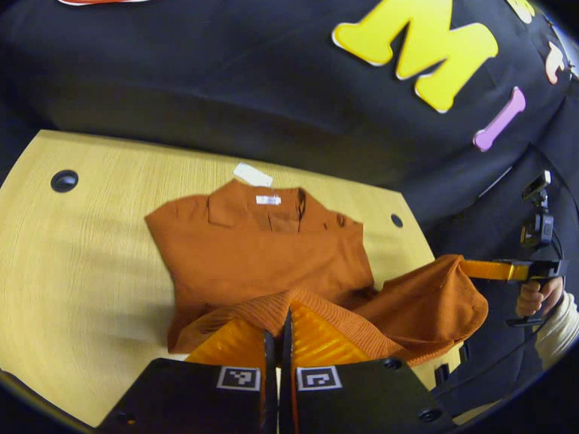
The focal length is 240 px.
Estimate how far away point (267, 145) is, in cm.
50.2
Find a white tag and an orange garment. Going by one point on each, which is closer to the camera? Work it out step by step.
White tag: pixel (257, 179), depth ≈ 53.3 cm
Orange garment: pixel (257, 256), depth ≈ 38.9 cm
Comparison: 38.9 < 53.3
Closer to the camera: orange garment
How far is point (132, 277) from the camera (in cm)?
28.6
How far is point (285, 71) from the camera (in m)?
0.33
